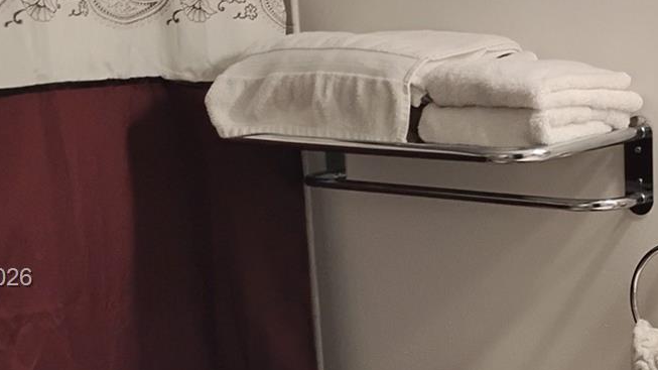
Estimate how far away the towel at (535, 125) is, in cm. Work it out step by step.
Edge pixels: (417, 123), (626, 129)
True size ≈ 26.7 cm
Apparent size = √((626 − 417)² + (129 − 123)²) = 209 px
Focal length ≈ 1300 px
Depth = focal length × true size ÷ apparent size = 1300 × 26.7 ÷ 209 = 166.1 cm
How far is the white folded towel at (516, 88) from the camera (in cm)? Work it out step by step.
Edge pixels: (418, 87), (640, 96)
True size ≈ 28.1 cm
Apparent size = √((640 − 418)² + (96 − 87)²) = 222 px
Depth = focal length × true size ÷ apparent size = 1300 × 28.1 ÷ 222 = 164.5 cm
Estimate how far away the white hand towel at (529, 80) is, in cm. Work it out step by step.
Edge pixels: (418, 87), (638, 95)
True size ≈ 27.8 cm
Apparent size = √((638 − 418)² + (95 − 87)²) = 220 px
Depth = focal length × true size ÷ apparent size = 1300 × 27.8 ÷ 220 = 164.3 cm
